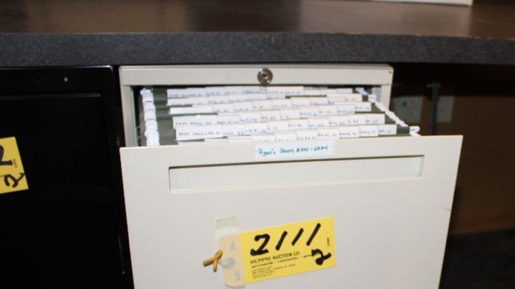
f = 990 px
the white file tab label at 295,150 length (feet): 0.3
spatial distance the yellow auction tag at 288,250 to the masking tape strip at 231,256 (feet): 0.2
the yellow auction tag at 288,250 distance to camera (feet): 4.0
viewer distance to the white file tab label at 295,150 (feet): 3.9
